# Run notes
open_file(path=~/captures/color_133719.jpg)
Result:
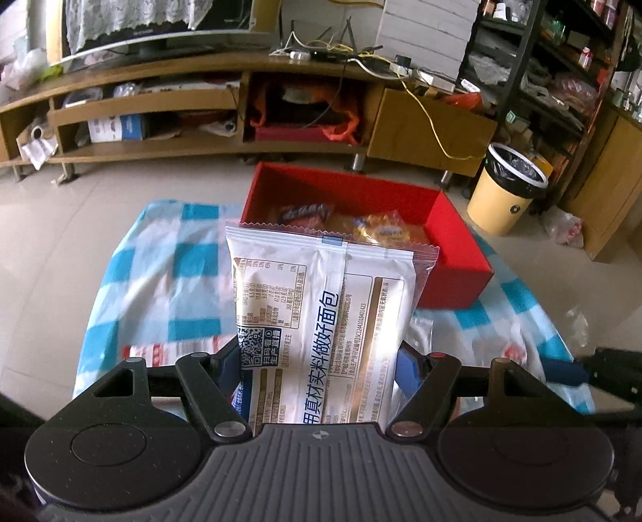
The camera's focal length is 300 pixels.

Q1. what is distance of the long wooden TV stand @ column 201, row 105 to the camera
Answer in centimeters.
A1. That's 68.3 cm.

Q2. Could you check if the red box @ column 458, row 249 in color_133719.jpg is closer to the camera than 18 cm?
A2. no

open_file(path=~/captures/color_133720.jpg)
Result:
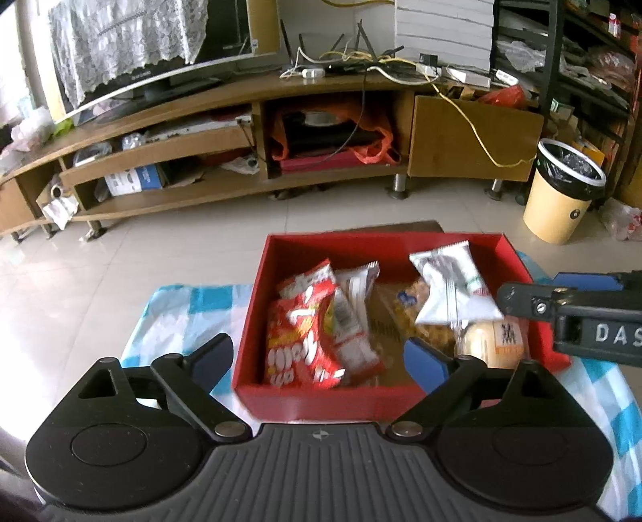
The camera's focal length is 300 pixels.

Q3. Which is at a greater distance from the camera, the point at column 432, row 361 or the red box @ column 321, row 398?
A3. The red box @ column 321, row 398 is farther.

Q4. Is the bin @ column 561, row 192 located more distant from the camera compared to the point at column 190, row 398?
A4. yes

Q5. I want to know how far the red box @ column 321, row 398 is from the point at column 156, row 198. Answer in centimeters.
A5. I'd say 86.4 cm.

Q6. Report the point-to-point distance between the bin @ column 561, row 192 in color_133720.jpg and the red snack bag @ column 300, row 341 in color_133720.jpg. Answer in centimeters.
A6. Somewhere around 85.1 cm.

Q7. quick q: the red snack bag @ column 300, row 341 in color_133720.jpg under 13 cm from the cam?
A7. no

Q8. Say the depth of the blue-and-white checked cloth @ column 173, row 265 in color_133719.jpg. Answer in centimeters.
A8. Around 31.9 cm.

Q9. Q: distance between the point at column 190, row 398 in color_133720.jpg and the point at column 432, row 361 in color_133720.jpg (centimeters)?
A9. Around 8.5 cm.

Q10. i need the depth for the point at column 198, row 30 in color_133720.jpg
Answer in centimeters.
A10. I'd say 60.4 cm.

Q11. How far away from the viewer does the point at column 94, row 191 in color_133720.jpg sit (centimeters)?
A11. The camera is 82.9 cm from the point at column 94, row 191 in color_133720.jpg.

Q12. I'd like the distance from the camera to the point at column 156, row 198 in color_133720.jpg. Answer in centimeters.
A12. Approximately 81.3 cm.

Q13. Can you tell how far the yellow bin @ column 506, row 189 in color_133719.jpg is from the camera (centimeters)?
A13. That's 82.5 cm.

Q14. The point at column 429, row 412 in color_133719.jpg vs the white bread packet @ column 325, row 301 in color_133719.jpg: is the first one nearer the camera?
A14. yes

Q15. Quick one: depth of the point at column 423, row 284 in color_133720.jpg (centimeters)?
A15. Roughly 30.3 cm from the viewpoint.

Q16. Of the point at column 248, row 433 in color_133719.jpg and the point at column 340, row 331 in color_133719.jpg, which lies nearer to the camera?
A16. The point at column 248, row 433 in color_133719.jpg.

